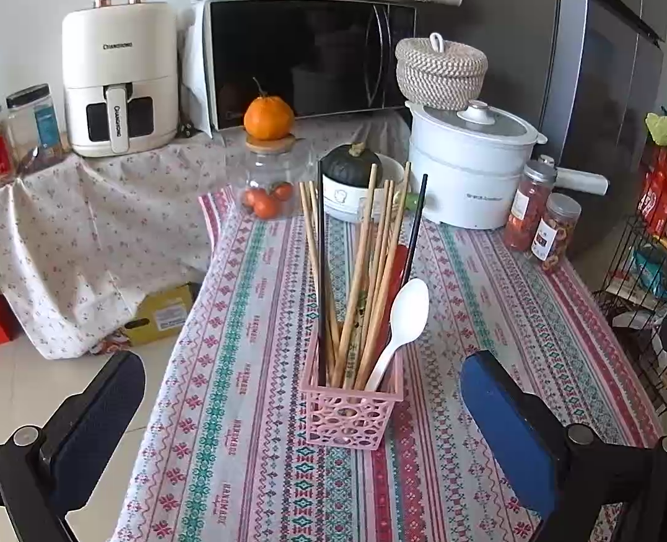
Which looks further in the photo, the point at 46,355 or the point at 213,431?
the point at 46,355

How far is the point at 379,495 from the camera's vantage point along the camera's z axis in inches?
11.73

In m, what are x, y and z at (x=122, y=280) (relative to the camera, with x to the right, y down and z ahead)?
(-0.428, 0.025, 0.691)

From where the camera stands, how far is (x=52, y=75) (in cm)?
62.9

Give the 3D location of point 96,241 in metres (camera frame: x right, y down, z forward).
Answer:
(-0.476, -0.052, 0.657)

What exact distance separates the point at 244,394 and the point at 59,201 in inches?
21.06

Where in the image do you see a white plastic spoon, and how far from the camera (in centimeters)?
(400, 325), 31.0 centimeters

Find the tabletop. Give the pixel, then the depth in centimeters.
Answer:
(254,508), 28.0 centimeters

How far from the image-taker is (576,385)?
0.39 meters

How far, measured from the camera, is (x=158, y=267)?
76.1 cm

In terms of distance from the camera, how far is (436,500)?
292 mm

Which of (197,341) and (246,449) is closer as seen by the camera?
(246,449)

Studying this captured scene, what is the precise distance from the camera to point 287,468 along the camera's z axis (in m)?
0.32

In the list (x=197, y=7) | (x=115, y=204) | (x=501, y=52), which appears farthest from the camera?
(x=501, y=52)

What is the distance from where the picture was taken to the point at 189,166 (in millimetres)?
694

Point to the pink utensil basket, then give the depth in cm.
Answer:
[351, 409], 29.4 cm

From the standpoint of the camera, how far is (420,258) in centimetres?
57.9

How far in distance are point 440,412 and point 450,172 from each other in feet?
1.24

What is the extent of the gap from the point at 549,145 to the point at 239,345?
749 mm

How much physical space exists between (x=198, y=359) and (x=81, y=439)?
358 mm
